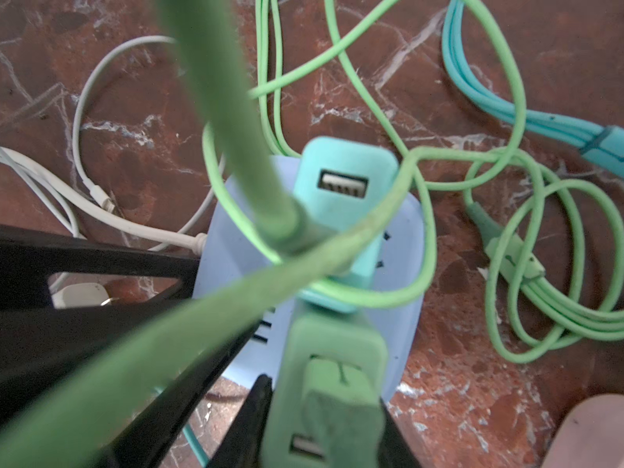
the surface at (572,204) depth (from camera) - 12.8 centimeters
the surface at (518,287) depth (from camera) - 12.1 centimeters
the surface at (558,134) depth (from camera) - 12.5 centimeters
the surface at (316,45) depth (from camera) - 15.2 centimeters
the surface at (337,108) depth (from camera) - 14.9 centimeters
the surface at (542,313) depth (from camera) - 12.9 centimeters
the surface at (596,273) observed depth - 12.7 centimeters
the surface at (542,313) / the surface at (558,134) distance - 8.0 centimeters
